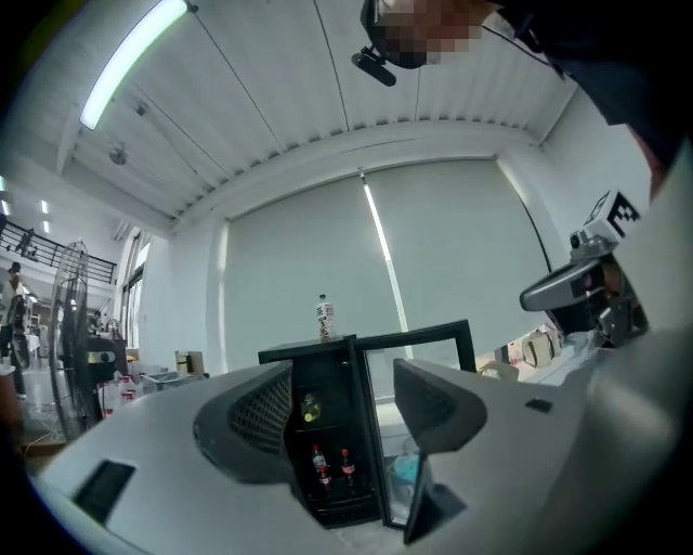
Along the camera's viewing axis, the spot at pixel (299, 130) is 4.4 ft out.
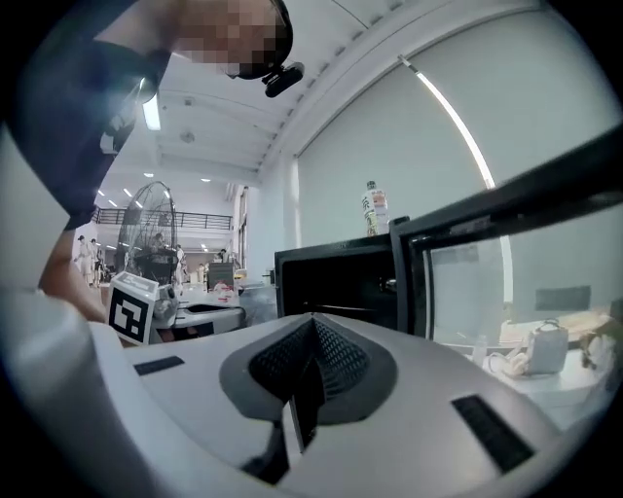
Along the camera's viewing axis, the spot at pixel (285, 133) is 5.9 ft out.
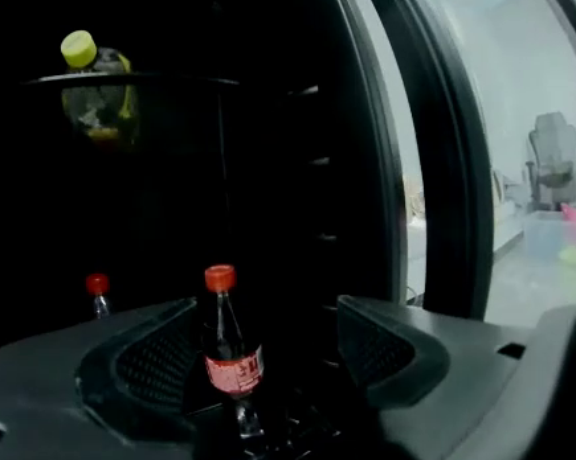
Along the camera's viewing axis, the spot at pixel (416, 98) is 0.4 ft out.
